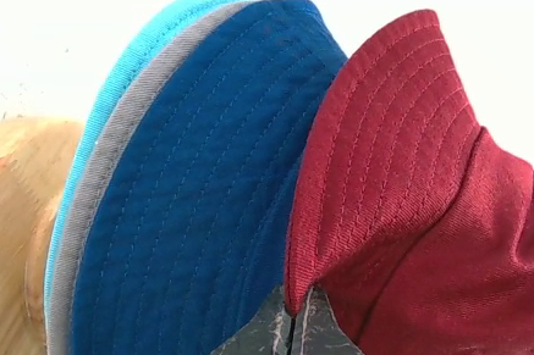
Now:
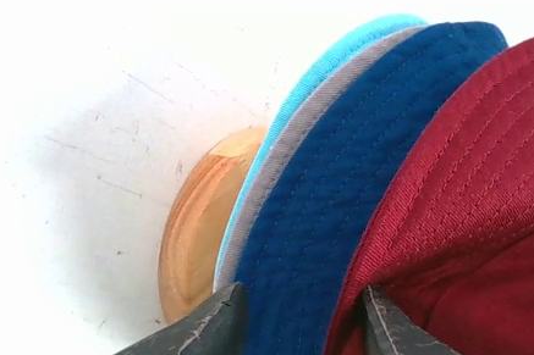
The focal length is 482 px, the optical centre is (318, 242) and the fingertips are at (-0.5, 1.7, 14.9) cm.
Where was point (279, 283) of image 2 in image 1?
[130, 291]
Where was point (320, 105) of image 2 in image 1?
[146, 92]
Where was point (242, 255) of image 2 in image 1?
[80, 266]
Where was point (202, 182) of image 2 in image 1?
out of view
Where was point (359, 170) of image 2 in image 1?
[200, 159]
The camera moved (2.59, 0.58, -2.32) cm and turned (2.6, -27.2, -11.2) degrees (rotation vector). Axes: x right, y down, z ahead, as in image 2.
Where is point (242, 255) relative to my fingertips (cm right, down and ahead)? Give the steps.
In image 1: (80, 266)
Lens distortion: small
With the camera's turn undone = (80, 266) rotated by (-2.6, 27.2, 11.2) degrees = (322, 264)
Disparity in x = 322 - 242 = 80 px
Pixels from centre = 322 - 318 = 4 px
Depth = (focal length * move right - pixels from centre * move ahead) / disparity = (482 * 2.59 - 4 * (-2.32)) / 80 = (1248.38 - (-9.28)) / 80 = 1257.66 / 80 = 15.7 cm
Right of the camera = (x - centre x) * depth / focal length = (242 - 318) * 15.7 / 482 = -2.5 cm
Down from the camera = (y - centre y) * depth / focal length = (255 - 242) * 15.7 / 482 = 0.4 cm
Offset = (right, down, depth) - fingertips = (-2.5, 0.4, 15.7) - (-0.5, 1.7, 14.9) = (-2.0, -1.3, 0.8) cm
Between the fingers? maybe
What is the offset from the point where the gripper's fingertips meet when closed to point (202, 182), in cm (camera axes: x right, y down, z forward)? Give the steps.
In image 1: out of view, so can't triangulate
Estimated depth ≈ 25.0 cm
Right of the camera = (x - centre x) * depth / focal length = (202 - 318) * 25.0 / 482 = -6.0 cm
Down from the camera = (y - centre y) * depth / focal length = (182 - 242) * 25.0 / 482 = -3.1 cm
Offset = (right, down, depth) - fingertips = (-6.0, -3.1, 25.0) - (-0.5, 1.7, 14.9) = (-5.5, -4.8, 10.1) cm
Between the fingers? no
